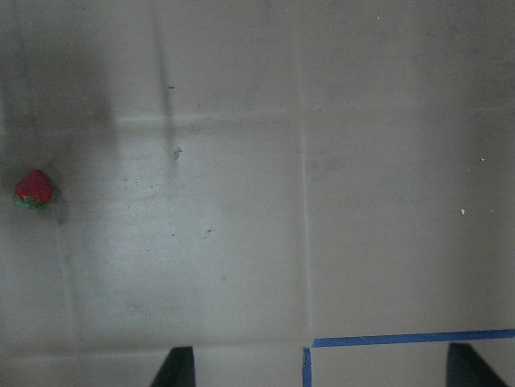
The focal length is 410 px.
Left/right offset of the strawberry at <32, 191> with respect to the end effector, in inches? left: 10 in
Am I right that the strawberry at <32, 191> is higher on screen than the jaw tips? yes
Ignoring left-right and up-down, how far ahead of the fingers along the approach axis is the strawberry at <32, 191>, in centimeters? 24 cm
